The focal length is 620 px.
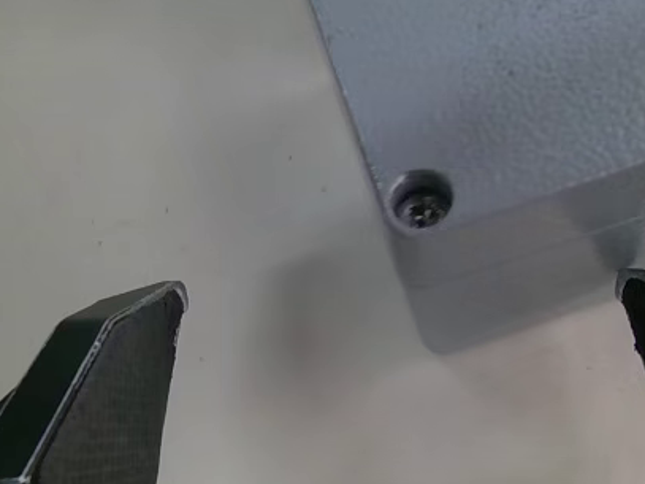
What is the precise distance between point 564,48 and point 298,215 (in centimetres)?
8.4

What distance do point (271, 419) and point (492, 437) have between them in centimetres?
4.6

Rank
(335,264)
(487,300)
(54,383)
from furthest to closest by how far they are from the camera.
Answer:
1. (335,264)
2. (487,300)
3. (54,383)

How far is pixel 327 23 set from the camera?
0.084 metres

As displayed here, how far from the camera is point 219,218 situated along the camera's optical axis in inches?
6.10

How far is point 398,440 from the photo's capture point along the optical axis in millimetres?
124

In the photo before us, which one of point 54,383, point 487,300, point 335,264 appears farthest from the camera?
point 335,264

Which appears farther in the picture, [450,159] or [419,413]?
[419,413]

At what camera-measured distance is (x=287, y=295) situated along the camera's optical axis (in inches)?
5.59

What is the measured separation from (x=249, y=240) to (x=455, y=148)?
0.085 m

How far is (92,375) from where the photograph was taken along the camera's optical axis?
0.069m

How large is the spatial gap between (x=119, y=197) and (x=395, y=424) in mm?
93

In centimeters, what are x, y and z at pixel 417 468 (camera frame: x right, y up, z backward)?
(1.9, -4.5, -12.0)

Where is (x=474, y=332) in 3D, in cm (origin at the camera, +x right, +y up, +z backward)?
(2.9, -1.7, -11.4)

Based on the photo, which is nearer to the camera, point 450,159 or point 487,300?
point 450,159

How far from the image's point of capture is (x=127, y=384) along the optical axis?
77 mm

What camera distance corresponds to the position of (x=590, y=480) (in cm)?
11.1

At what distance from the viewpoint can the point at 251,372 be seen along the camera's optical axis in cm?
13.6

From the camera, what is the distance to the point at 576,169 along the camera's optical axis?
0.070m

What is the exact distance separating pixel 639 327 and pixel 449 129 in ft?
0.150

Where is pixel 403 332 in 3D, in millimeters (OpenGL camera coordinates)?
(18, -19, -133)

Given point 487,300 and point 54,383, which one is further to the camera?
point 487,300

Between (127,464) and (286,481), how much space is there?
58 millimetres
